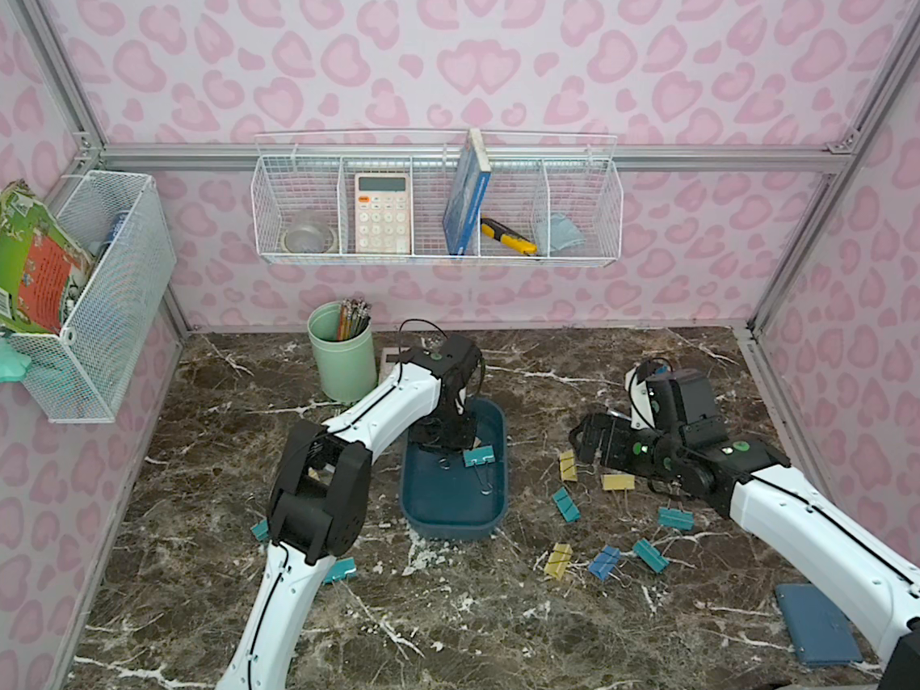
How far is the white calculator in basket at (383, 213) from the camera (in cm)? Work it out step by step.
Opposite edges: (383, 171), (383, 255)
Real size ~ 13.3 cm
Size in pixels = 255 - 171 = 84 px
Focal length ~ 600 px
Depth = focal length * real size / size in pixels = 600 * 13.3 / 84 = 95.0 cm
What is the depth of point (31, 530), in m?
0.836
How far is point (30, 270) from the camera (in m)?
0.751
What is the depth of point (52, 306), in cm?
78.5
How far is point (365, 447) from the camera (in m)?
0.638
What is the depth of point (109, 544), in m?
0.990
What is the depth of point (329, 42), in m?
0.862
